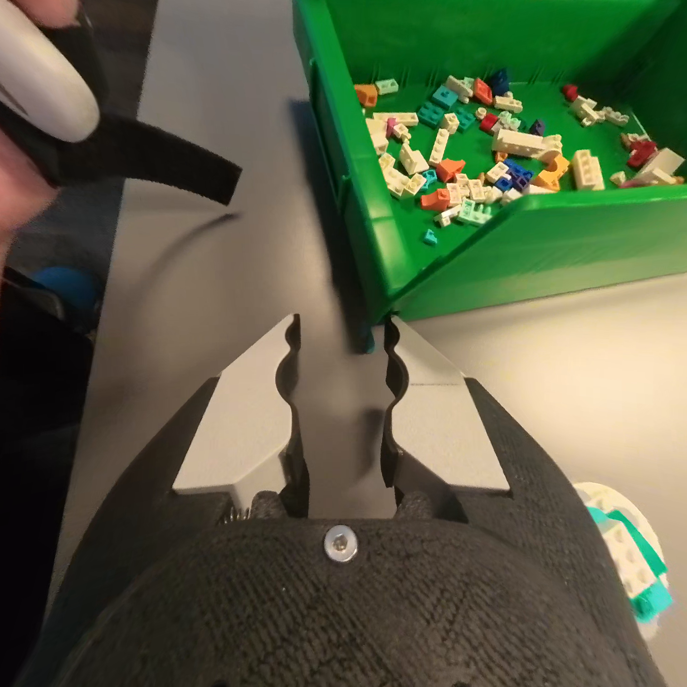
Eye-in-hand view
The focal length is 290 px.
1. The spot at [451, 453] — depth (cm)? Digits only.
6.9
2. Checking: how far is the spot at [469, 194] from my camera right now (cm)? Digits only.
18.9
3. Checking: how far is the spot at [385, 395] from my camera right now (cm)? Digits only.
15.0
